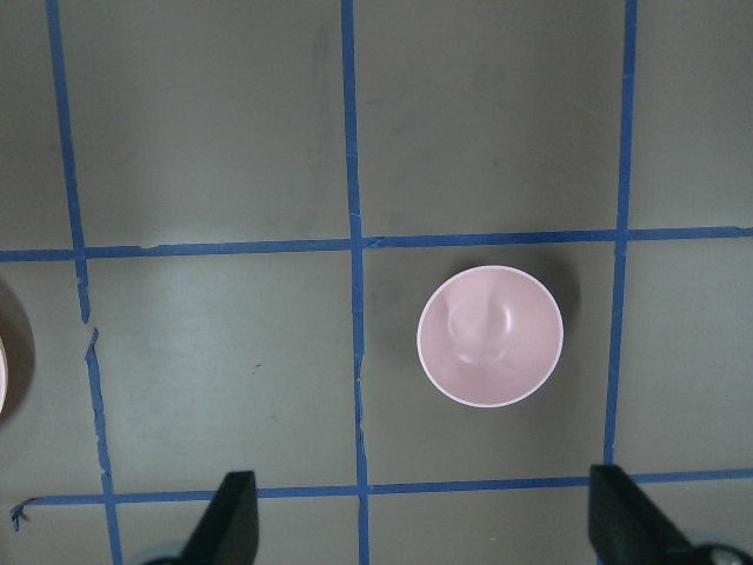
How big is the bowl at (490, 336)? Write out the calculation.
Actual size: about 11.8 cm
Edges: (417, 336), (562, 336)
Size in the image = 562 - 417 = 145 px
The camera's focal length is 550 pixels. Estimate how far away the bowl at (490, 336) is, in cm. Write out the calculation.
Depth = focal length * actual size / size in the image = 550 * 11.8 / 145 = 44.8 cm
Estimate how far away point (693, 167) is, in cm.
47.3
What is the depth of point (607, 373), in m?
0.51
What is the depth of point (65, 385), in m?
0.50
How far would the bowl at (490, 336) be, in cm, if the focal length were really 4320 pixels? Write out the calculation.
Depth = focal length * actual size / size in the image = 4320 * 11.8 / 145 = 351.6 cm
